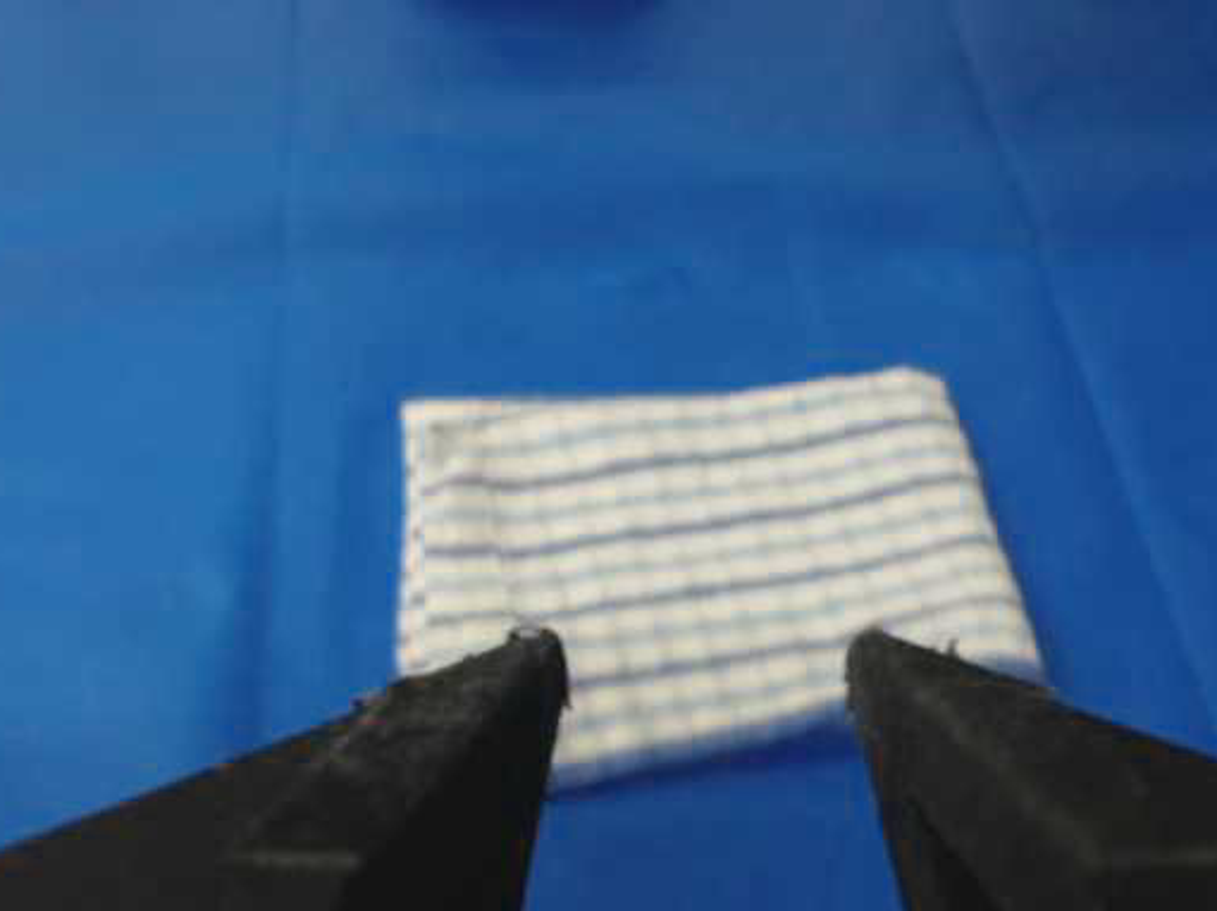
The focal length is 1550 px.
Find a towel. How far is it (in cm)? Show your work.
Location: (705, 542)
Edges: (400, 600), (1005, 559)
Apparent size = √((1005 − 400)² + (600 − 559)²) = 606 px
Real size ≈ 18.3 cm
Distance from the camera = focal length × real size ÷ apparent size = 1550 × 18.3 ÷ 606 = 46.8 cm
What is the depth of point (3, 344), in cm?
53.7
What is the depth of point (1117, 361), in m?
0.545
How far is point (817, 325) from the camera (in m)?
0.550
